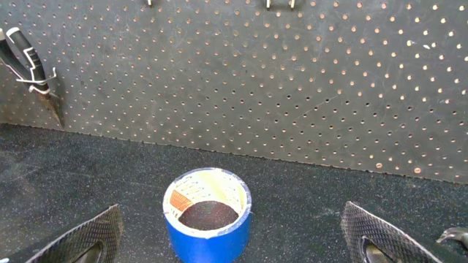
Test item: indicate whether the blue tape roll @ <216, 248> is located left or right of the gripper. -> left
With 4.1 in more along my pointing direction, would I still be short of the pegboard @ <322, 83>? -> yes
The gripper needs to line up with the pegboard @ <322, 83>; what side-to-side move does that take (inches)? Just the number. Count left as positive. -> -3.9
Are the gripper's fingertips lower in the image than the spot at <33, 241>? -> no
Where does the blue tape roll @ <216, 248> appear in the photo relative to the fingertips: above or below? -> below
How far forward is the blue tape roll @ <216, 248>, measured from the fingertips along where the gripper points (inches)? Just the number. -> 1.8
